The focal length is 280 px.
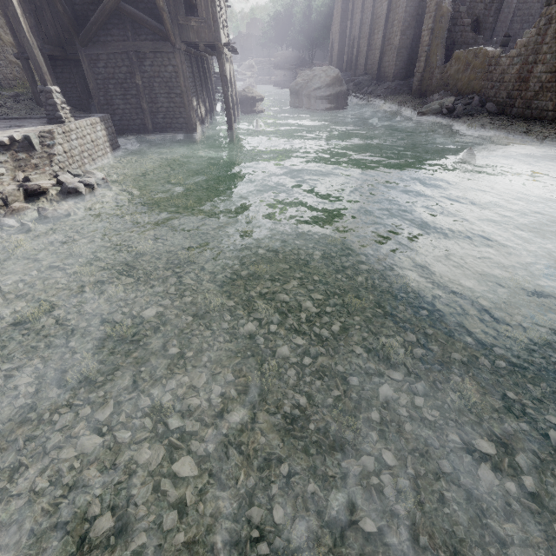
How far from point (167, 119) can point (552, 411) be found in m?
20.0

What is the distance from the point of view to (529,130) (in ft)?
48.5

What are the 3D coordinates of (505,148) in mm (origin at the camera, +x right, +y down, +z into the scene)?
(11217, -6370, 13727)

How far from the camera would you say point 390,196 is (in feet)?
33.0

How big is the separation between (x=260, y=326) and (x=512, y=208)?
9441 mm

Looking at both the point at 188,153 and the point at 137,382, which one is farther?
the point at 188,153

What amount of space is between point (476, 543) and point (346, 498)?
124cm

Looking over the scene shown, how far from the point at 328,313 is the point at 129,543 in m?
3.95

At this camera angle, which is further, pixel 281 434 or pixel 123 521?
pixel 281 434

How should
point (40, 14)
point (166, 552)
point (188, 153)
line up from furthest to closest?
1. point (40, 14)
2. point (188, 153)
3. point (166, 552)

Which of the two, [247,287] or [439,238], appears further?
[439,238]

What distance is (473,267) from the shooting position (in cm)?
646

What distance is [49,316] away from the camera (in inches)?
191

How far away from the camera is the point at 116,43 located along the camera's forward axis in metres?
14.5

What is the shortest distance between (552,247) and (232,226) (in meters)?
8.40

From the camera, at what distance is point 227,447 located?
10.9 ft

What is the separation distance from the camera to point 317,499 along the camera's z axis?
293 cm

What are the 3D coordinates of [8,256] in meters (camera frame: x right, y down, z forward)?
(-6.06, -0.48, 6.25)

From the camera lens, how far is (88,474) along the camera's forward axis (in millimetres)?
3002

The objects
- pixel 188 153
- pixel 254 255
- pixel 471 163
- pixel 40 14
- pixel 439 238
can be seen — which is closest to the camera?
pixel 254 255

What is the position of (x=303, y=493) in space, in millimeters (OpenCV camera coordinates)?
(274, 2298, 2971)

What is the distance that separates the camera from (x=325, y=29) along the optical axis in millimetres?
50688

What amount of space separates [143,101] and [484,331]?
19303 millimetres
